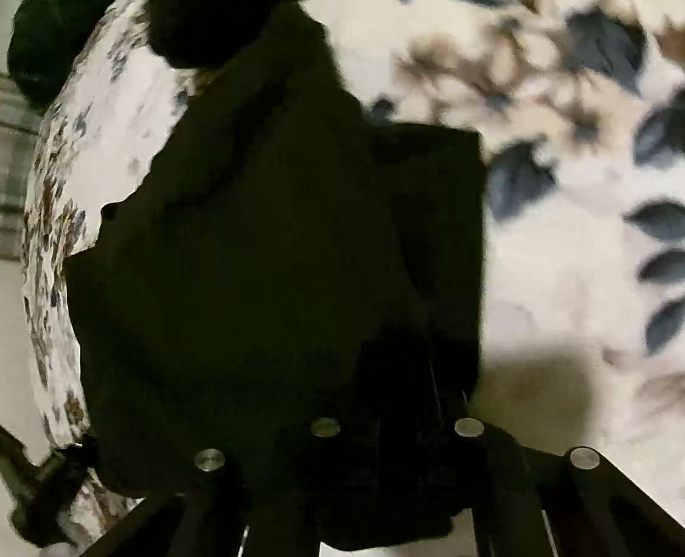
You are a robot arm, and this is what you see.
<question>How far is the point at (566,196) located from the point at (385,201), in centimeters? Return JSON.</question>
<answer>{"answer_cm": 8.7}</answer>
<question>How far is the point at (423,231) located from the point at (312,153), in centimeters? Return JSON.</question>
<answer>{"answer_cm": 7.9}</answer>
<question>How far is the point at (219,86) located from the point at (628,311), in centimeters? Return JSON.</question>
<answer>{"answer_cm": 29.9}</answer>
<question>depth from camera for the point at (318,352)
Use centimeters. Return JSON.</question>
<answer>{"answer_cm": 19.2}</answer>
